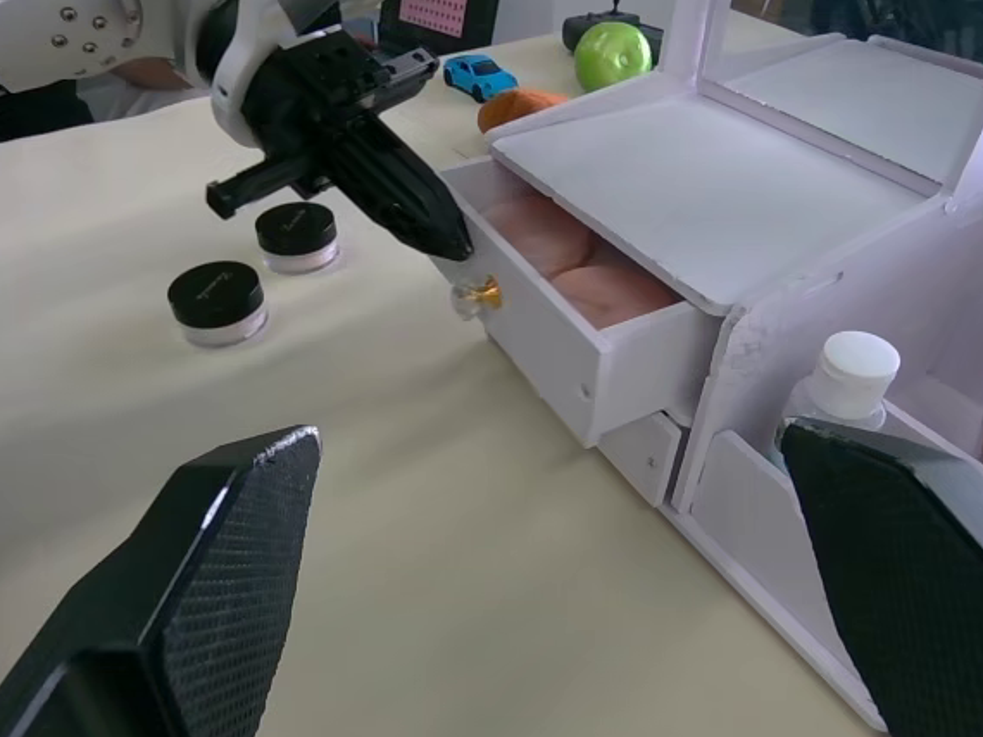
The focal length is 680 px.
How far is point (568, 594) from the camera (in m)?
0.279
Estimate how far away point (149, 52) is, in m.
0.304
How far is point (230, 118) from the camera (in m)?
0.283
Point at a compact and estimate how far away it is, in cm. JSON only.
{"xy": [299, 237], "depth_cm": 44.3}
